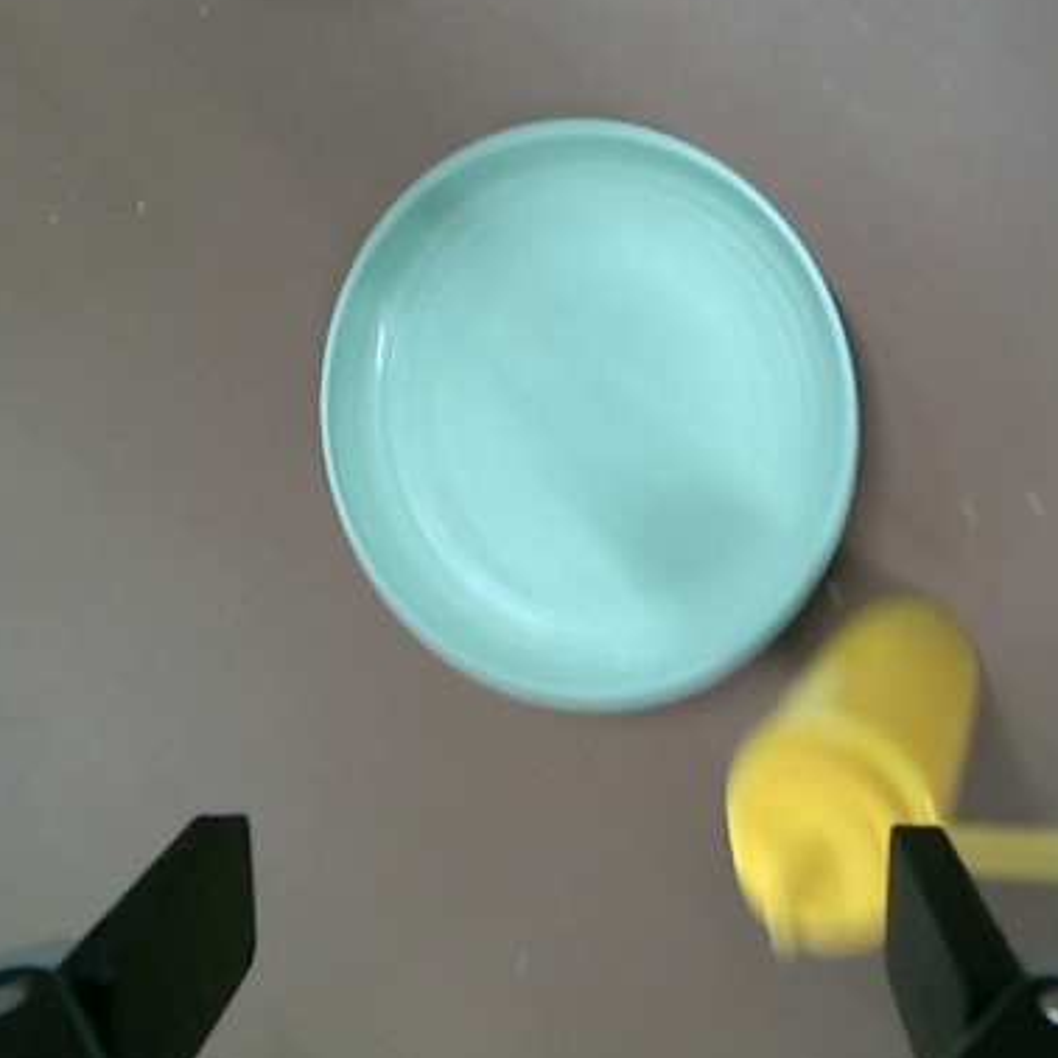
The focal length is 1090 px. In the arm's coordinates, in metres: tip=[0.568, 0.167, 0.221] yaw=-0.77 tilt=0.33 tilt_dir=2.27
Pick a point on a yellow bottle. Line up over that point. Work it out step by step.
Yellow bottle: pixel (860, 765)
Going straight down, the gripper lands at: (810, 589)
Error right in the picture ≈ 0.032 m
Error up in the picture ≈ -0.013 m
Picture right, in the arm's axes = (cos(yaw), sin(yaw)) = (cos(-0.77), sin(-0.77)) = (0.718, -0.696)
Picture up, in the arm's axes = (-sin(yaw), cos(yaw)) = (0.696, 0.718)
Move = error right · picture right + error up · picture up = 0.032 · (0.718, -0.696) + (-0.013) · (0.696, 0.718) = (0.014, -0.032) m
New position = tip + move = (0.568, 0.167) + (0.014, -0.032) = (0.582, 0.135) m
Length of the move = √(0.014² + (-0.032)²) = 0.035 m
Lined up before the move (within 0.02 m)? 0.035 ≥ 0.02, so no
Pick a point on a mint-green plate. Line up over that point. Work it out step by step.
Mint-green plate: pixel (591, 410)
Going straight down, the gripper lands at: (810, 589)
Error right in the picture ≈ -0.083 m
Error up in the picture ≈ 0.056 m
Picture right, in the arm's axes = (cos(yaw), sin(yaw)) = (cos(-0.77), sin(-0.77)) = (0.718, -0.696)
Picture up, in the arm's axes = (-sin(yaw), cos(yaw)) = (0.696, 0.718)
Move = error right · picture right + error up · picture up = -0.083 · (0.718, -0.696) + 0.056 · (0.696, 0.718) = (-0.021, 0.098) m
New position = tip + move = (0.568, 0.167) + (-0.021, 0.098) = (0.547, 0.265) m
Length of the move = √((-0.021)² + 0.098²) = 0.100 m
Lined up before the move (within 0.02 m)? 0.100 ≥ 0.02, so no
